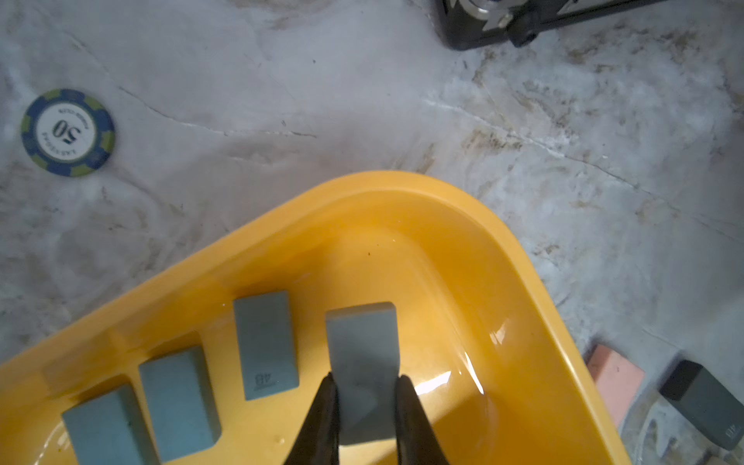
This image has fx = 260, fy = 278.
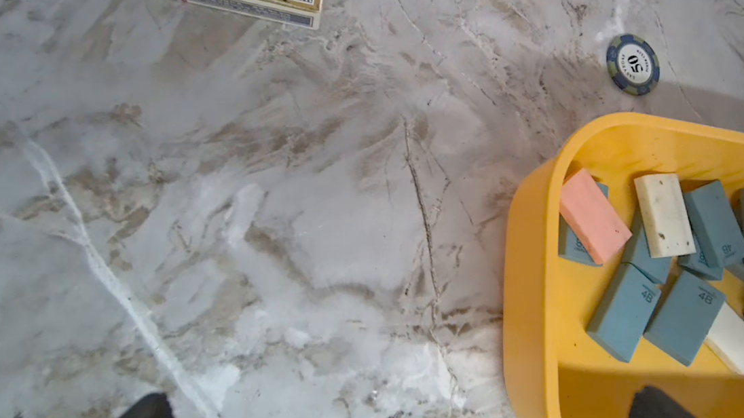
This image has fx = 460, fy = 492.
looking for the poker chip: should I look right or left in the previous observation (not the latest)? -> left
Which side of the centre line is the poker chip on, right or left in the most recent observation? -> right
